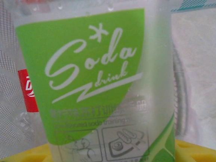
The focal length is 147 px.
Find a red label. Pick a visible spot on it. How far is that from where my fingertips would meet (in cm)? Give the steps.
Where the fingertips would meet: at (118, 145), depth ≈ 9.3 cm
Red label: at (28, 89), depth ≈ 15.2 cm
Forward = object depth - fingertip depth = 15.2 - 9.3 = 5.9 cm
Right of the fingertips ≈ -9.4 cm
Down from the fingertips ≈ -3.5 cm
Distance = sqrt(forward^2 + right^2 + down^2) = sqrt(5.9^2 + (-9.4)^2 + (-3.5)^2) = 11.6 cm
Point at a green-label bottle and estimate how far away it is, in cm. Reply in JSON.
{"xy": [97, 75], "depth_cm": 5.4}
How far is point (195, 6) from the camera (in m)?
0.491
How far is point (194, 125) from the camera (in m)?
0.383
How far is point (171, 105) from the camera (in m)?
0.061
